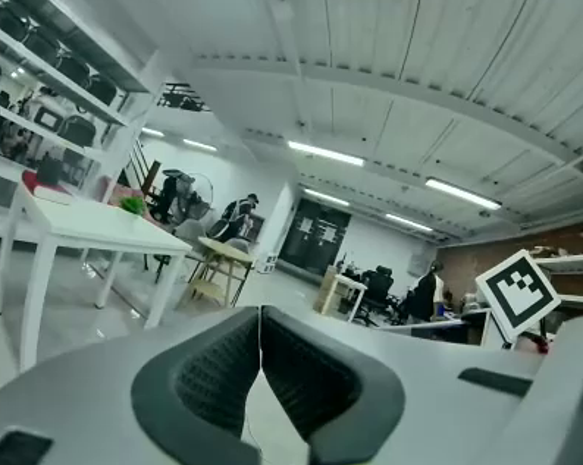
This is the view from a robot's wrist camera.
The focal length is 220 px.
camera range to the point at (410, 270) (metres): 5.88
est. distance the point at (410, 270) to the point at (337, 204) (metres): 2.73
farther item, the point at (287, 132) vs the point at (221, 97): point at (287, 132)
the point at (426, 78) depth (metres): 1.76
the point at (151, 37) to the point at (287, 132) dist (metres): 2.83
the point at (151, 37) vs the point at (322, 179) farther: point at (322, 179)
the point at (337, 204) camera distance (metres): 5.93
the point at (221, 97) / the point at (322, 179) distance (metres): 3.25
